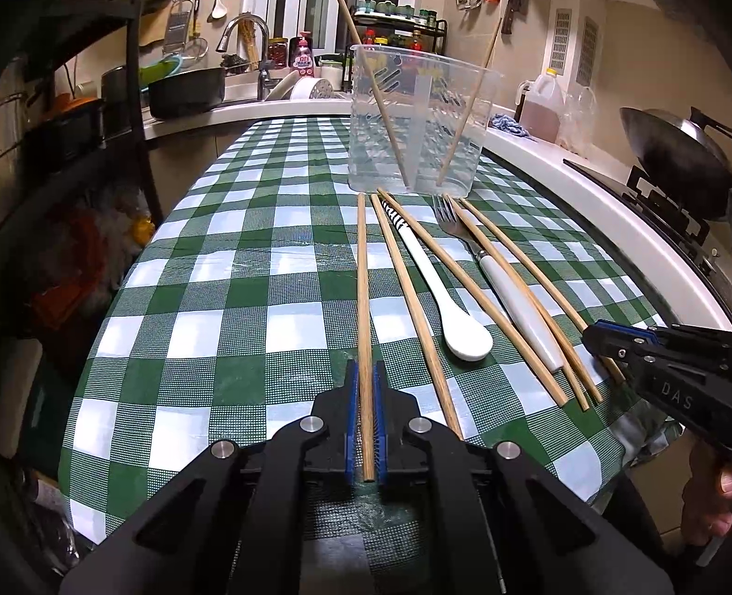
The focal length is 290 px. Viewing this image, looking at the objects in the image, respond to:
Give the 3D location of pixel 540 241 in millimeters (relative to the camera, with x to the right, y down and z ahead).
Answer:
(175, -56, 246)

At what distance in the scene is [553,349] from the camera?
0.138m

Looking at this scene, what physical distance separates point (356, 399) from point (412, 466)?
0.035 m

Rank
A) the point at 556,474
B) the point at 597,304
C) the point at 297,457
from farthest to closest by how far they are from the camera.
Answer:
the point at 597,304 > the point at 556,474 > the point at 297,457

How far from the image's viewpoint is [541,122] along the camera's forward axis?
624 mm

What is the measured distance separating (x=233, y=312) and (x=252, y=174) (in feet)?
0.765

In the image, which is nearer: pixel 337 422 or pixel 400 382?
pixel 337 422

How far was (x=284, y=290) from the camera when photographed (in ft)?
0.551

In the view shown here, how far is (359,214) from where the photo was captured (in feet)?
0.791

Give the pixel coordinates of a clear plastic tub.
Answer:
(418,125)

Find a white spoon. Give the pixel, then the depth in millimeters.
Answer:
(441, 292), 169 millimeters

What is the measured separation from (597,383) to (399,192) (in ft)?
0.830

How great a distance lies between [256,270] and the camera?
0.178m

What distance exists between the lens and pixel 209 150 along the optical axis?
612 millimetres

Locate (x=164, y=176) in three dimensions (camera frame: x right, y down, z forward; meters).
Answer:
(-0.577, -0.347, 0.618)

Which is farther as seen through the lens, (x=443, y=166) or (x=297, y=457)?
(x=443, y=166)

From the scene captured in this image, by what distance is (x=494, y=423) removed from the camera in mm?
113

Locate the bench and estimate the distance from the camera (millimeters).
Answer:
[218,292], 161 millimeters

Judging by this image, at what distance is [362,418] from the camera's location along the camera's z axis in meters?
0.111

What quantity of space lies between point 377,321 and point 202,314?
10.2 cm
